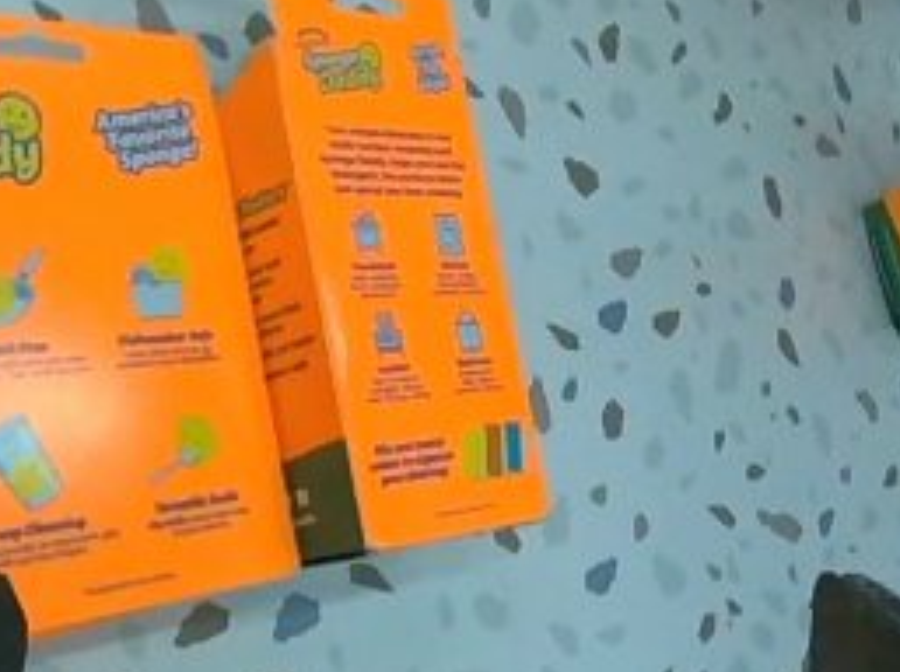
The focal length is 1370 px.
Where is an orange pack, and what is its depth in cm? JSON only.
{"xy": [36, 183], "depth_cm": 33.5}
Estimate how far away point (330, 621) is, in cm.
41.8
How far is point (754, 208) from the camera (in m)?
0.616
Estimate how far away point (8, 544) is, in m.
0.311
